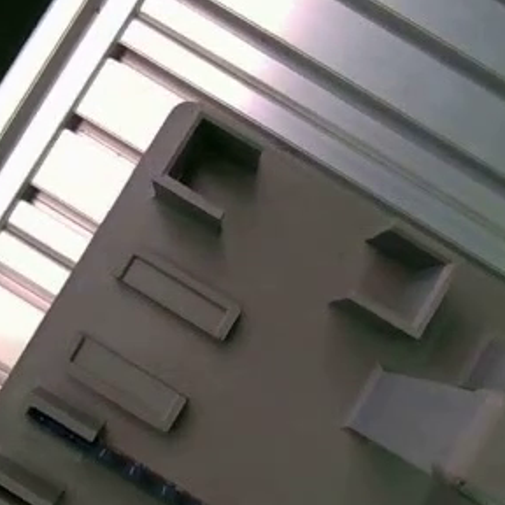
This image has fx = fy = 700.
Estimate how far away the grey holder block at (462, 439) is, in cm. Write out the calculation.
True span ≈ 2.7 cm
Edges: (440, 478), (492, 391)
Apparent span = √((492 − 440)² + (478 − 391)²) = 101 px
Distance = focal length × true span ÷ apparent span = 700 × 2.7 ÷ 101 = 18.7 cm
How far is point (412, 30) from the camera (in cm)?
32.9
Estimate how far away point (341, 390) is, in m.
0.317
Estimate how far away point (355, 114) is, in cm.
32.8
